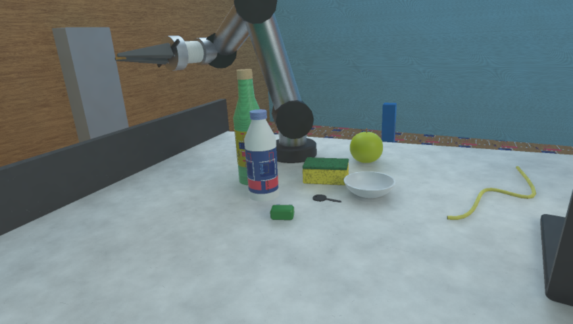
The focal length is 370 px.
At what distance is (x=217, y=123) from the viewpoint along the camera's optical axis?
45.33 inches

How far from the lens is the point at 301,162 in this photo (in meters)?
0.879

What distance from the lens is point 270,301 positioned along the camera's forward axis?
1.399 ft

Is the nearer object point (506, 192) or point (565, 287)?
point (565, 287)

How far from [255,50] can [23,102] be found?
7.006ft

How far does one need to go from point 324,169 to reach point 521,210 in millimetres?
344

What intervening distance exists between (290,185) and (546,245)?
1.419 feet

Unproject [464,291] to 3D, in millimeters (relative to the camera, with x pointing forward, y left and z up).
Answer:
(427, -207, -151)

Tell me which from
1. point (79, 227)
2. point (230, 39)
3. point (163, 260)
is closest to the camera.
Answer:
point (163, 260)

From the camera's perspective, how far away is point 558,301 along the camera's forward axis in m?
0.401

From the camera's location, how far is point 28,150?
7.660ft

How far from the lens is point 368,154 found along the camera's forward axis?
2.685 ft

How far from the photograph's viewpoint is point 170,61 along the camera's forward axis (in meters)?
0.893

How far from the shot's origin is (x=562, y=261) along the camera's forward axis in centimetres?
37.9

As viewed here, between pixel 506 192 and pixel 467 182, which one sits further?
pixel 467 182

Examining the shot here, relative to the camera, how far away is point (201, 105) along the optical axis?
42.67 inches

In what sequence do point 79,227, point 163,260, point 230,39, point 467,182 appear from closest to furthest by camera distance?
point 163,260, point 79,227, point 467,182, point 230,39

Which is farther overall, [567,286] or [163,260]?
[163,260]

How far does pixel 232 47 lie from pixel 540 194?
0.731 meters

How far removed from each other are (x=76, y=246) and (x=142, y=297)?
19.2 centimetres

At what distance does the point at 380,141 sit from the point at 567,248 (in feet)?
1.581

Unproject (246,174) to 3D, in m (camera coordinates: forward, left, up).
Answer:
(0.754, 0.083, -0.026)

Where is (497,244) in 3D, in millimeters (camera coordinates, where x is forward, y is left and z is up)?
(515, -296, -116)
